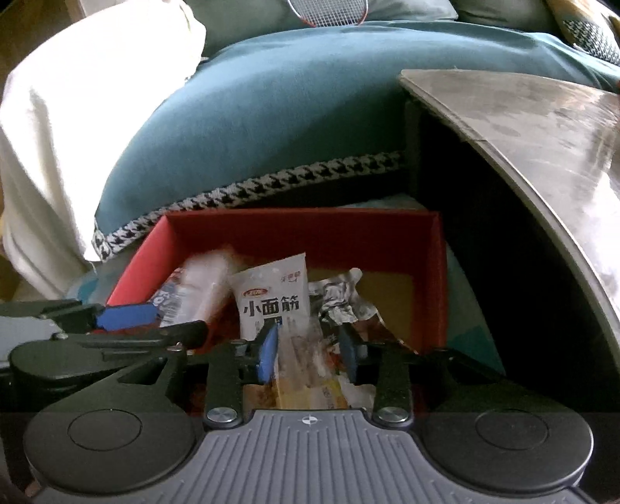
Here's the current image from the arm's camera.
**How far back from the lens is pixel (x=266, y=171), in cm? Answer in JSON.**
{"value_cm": 27.6}

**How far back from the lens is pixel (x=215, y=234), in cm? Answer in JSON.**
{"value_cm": 29.1}

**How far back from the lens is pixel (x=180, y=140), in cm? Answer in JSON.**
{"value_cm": 25.6}

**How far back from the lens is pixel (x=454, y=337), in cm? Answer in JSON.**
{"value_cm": 21.1}

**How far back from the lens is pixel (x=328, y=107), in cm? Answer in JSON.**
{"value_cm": 24.6}

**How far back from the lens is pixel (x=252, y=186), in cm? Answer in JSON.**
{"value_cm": 28.2}

